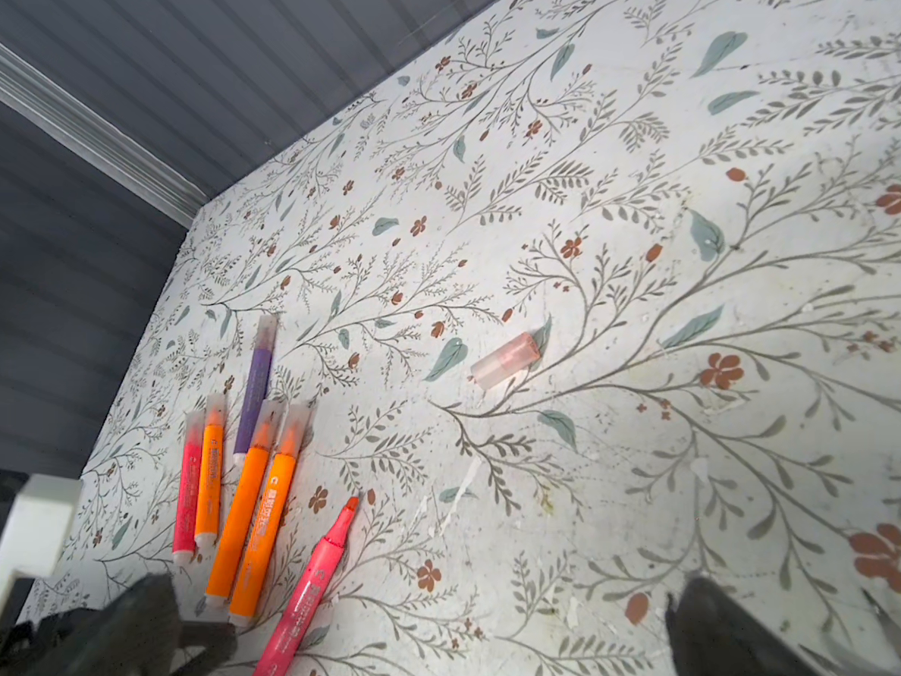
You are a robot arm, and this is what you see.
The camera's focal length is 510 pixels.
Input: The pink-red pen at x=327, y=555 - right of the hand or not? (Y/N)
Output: N
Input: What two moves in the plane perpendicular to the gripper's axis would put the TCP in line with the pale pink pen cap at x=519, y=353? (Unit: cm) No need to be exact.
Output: Move the gripper 5 cm right and 4 cm down.
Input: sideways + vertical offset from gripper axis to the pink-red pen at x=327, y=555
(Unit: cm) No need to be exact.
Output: To center the pink-red pen at x=327, y=555 on the tool axis, the gripper moves 6 cm left and 15 cm down.
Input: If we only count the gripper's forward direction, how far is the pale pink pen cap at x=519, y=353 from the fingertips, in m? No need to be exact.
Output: I'd say 0.17 m.
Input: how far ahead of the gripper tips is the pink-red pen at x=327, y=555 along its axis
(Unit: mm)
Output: About 140 mm, forward only.
